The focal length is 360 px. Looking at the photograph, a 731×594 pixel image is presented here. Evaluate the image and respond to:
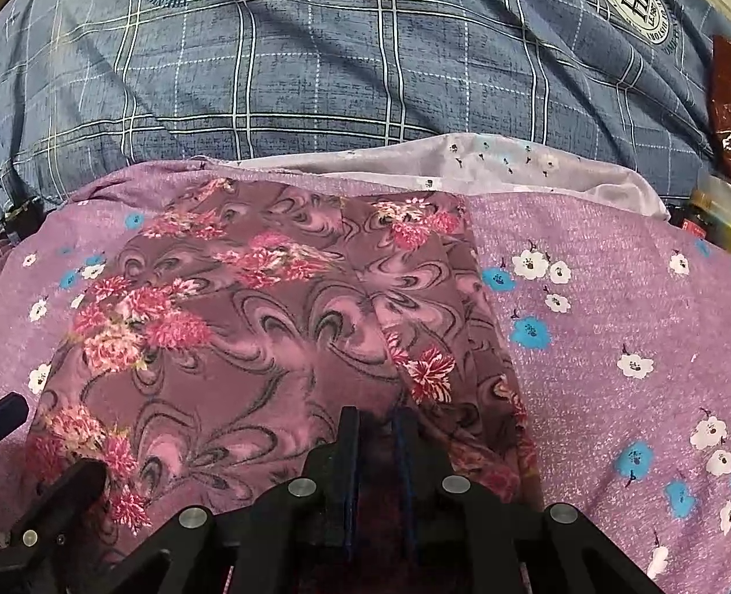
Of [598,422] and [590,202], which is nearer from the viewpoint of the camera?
[598,422]

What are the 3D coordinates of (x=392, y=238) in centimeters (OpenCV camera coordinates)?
(1.6, -3.5, 21.2)

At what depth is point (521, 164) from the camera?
0.307 meters

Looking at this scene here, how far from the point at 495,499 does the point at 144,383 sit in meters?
0.130

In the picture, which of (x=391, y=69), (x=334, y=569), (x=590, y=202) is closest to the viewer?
(x=334, y=569)

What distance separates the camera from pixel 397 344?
0.145m

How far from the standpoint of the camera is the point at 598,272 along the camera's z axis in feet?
0.723

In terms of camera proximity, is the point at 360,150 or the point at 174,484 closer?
the point at 174,484

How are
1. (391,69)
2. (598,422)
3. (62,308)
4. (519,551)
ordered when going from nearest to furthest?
(519,551)
(598,422)
(62,308)
(391,69)

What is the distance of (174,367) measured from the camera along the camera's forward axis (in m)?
0.127

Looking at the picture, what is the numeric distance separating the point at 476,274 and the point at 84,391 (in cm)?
20.8

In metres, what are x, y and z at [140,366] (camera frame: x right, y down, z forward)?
(-0.093, 0.027, 0.125)

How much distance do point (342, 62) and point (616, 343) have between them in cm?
33.1

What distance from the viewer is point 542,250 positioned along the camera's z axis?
233mm

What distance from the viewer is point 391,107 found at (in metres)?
0.316

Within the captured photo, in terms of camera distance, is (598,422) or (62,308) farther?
(62,308)

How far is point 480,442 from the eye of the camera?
4.62 inches

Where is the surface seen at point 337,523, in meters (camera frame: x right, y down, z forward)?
(-0.006, 0.048, 0.065)

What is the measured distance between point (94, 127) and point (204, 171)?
199mm

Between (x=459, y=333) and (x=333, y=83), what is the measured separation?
0.926 ft

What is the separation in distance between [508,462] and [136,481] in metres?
0.139

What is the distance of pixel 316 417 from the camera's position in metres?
0.119

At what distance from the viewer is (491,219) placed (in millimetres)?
252
